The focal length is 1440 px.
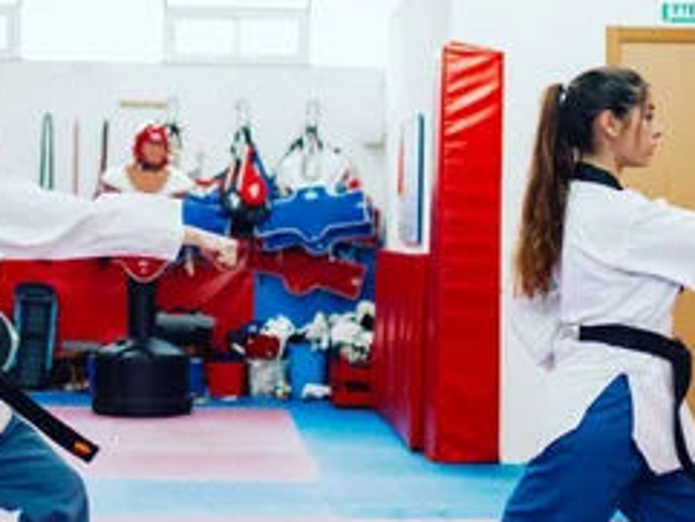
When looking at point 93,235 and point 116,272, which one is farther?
point 116,272

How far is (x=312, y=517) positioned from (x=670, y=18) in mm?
2960

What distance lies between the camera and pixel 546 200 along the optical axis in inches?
118

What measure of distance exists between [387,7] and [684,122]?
3884 millimetres

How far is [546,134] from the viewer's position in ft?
9.88

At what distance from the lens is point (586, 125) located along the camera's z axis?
9.78 ft

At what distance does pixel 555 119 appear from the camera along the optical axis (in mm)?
3011

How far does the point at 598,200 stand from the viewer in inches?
115

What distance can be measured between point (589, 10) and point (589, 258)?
13.2 feet

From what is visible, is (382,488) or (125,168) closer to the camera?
(382,488)

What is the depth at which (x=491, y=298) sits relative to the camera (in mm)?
6604

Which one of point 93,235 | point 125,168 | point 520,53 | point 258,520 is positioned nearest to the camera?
point 93,235

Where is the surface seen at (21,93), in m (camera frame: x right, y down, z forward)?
(-2.23, -1.15, 9.73)

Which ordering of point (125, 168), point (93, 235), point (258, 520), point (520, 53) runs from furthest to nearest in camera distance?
point (125, 168) > point (520, 53) > point (258, 520) > point (93, 235)

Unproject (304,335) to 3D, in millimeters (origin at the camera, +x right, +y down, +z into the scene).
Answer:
(-283, 485, 9351)

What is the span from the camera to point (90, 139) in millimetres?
9785

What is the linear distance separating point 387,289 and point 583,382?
5301mm

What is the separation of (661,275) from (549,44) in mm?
3988

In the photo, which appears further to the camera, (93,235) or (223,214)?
(223,214)

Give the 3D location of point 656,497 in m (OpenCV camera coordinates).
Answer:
(0.62, 0.48, 2.96)

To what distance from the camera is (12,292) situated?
915cm

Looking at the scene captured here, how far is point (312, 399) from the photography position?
9.16 m

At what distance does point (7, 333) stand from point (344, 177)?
7.93 feet
